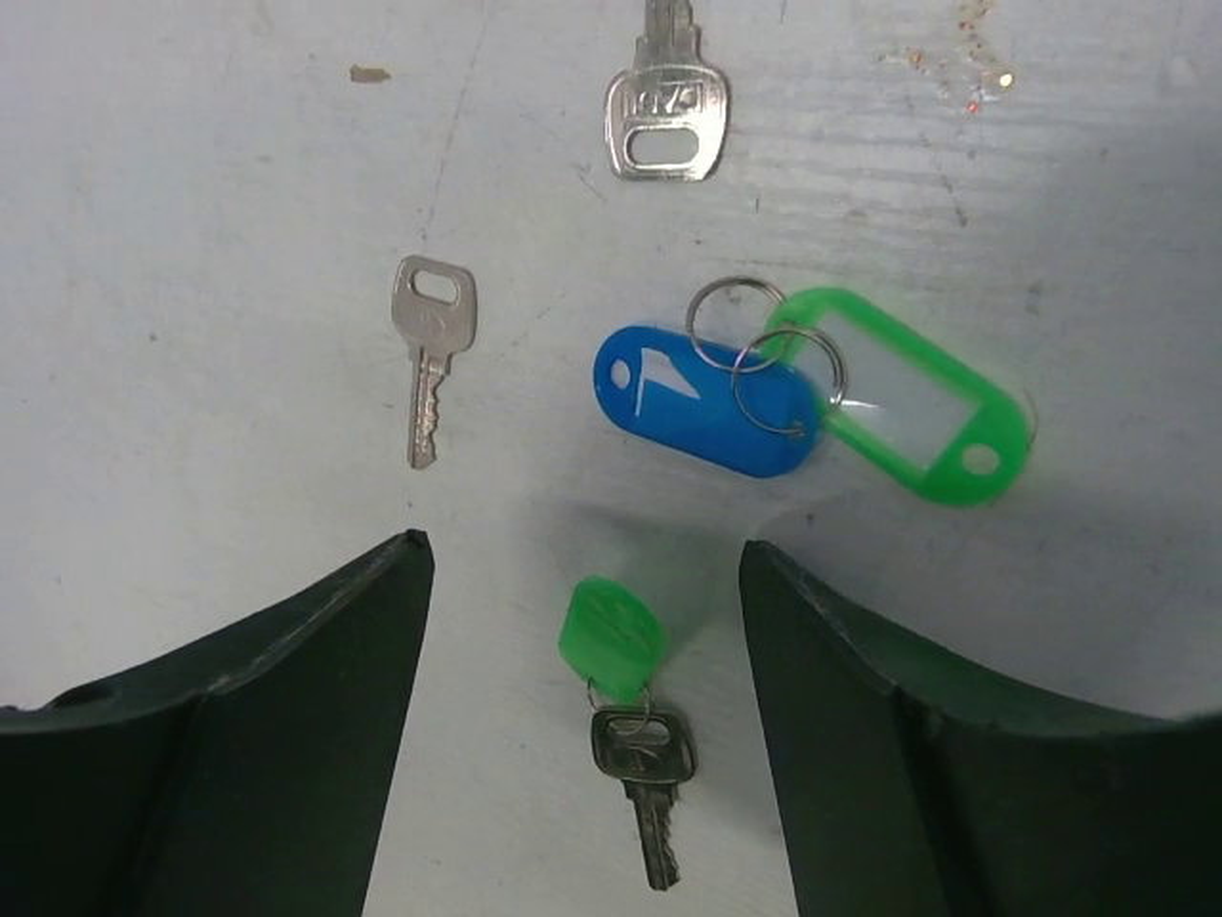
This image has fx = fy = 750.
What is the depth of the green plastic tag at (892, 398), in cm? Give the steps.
Physical size ≈ 2.2 cm
Endpoints: (858, 451), (930, 343)
Size in the image = √((930 − 858)² + (451 − 343)²) = 130 px
Distance = focal length × physical size ÷ size in the image = 750 × 2.2 ÷ 130 = 12.7 cm
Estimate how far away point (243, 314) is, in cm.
21.4
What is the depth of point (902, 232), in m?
0.123
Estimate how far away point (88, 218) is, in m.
0.242
